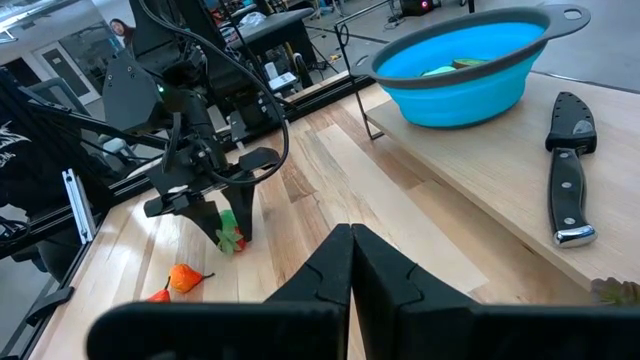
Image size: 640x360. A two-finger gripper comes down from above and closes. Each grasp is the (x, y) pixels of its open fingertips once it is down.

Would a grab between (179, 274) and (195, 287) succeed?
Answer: Yes

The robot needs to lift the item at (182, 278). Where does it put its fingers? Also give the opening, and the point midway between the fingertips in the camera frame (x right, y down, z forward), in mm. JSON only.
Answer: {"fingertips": [[159, 303], [211, 259]], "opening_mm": 75, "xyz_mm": [-163, 120, 393]}

